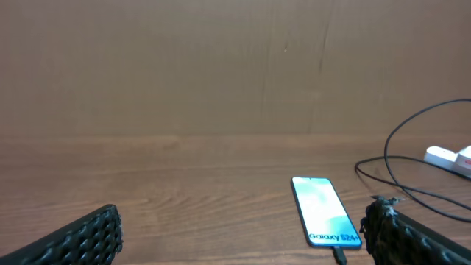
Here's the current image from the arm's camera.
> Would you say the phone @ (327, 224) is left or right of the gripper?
Right
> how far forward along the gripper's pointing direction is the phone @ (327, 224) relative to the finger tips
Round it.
0.19 m
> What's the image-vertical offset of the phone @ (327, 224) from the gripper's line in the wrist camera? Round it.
Down: 0.21 m
